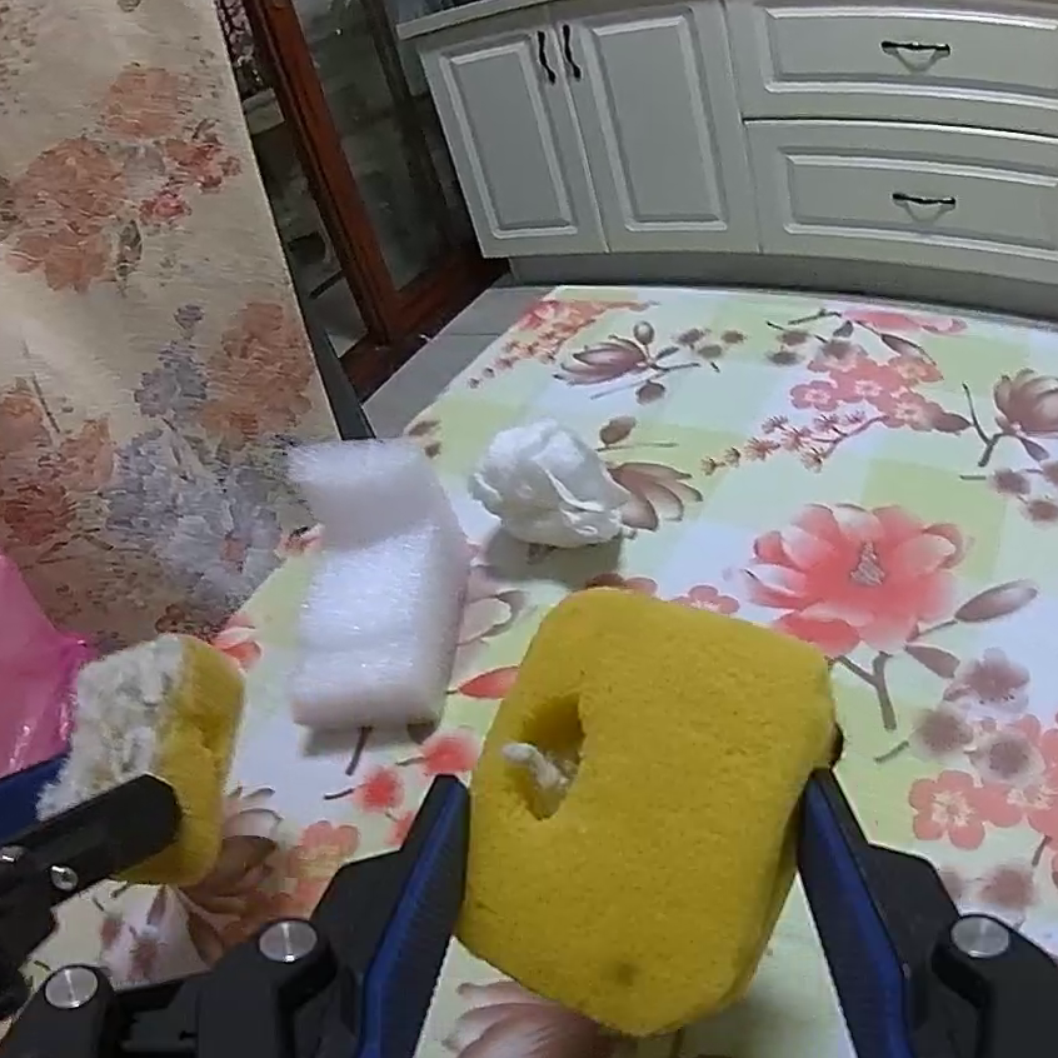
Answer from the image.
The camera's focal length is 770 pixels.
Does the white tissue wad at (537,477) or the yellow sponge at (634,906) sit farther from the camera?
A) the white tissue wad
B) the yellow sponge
A)
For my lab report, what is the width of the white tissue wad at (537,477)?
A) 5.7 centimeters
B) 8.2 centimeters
A)
